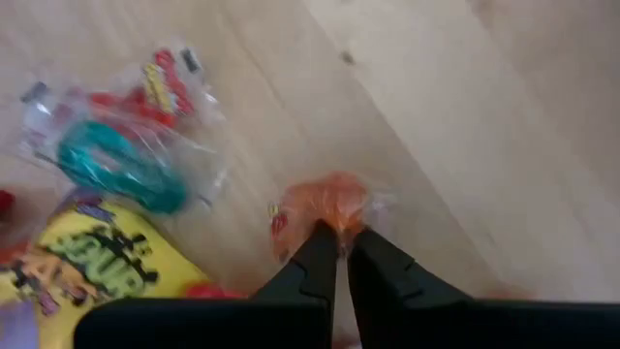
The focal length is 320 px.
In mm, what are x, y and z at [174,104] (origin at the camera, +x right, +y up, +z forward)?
(-48, 25, 108)

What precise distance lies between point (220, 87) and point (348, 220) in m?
0.06

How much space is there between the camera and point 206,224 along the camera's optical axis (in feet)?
0.36

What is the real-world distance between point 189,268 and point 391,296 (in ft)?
0.24

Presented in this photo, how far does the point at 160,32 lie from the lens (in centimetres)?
10.8

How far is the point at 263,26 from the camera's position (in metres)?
0.10

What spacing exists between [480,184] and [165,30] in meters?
0.12

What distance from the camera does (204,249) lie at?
0.358 ft

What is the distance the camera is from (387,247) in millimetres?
82

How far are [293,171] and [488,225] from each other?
2.60 inches

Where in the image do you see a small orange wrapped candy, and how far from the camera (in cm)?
[325,203], 10.1 cm

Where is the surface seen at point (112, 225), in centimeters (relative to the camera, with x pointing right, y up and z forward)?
(-6.4, -1.6, 9.9)

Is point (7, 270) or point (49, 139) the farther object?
point (49, 139)

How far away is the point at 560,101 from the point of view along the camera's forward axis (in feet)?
0.32

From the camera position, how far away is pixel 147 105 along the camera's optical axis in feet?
0.36

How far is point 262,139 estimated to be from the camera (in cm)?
10.6
